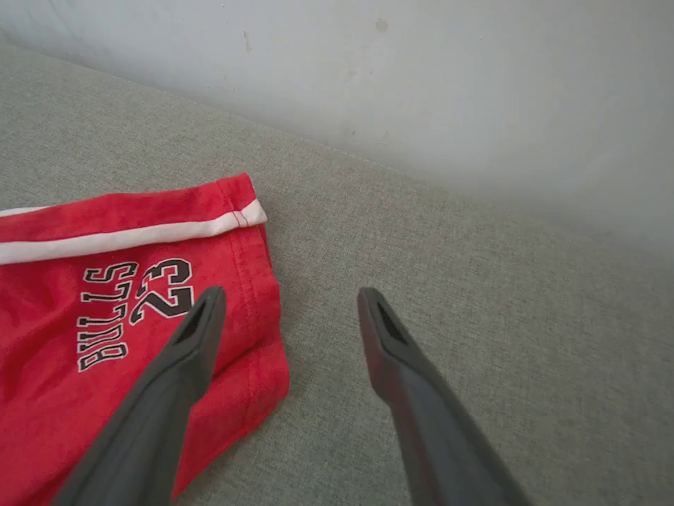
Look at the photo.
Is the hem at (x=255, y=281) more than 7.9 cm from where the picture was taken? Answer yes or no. yes
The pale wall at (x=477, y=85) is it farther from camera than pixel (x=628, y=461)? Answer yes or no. yes
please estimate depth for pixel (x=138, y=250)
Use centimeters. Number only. 18.1
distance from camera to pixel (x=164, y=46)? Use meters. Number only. 0.353
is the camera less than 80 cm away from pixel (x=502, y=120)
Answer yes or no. yes
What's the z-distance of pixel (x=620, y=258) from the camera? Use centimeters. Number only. 27.0
